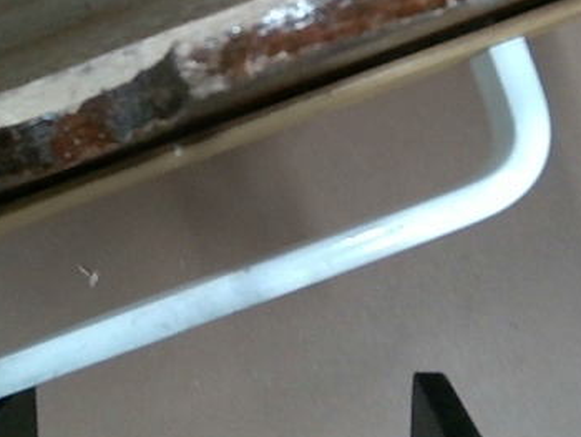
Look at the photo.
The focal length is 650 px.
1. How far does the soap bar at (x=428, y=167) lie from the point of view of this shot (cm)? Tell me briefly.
The camera can't see the soap bar from here.
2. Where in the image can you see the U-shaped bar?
(x=224, y=298)
